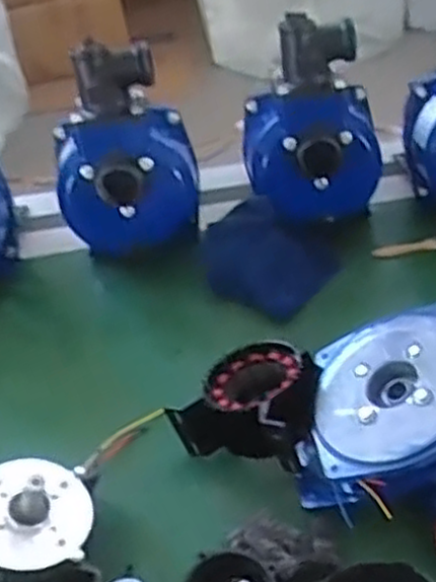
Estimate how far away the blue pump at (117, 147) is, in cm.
107.5
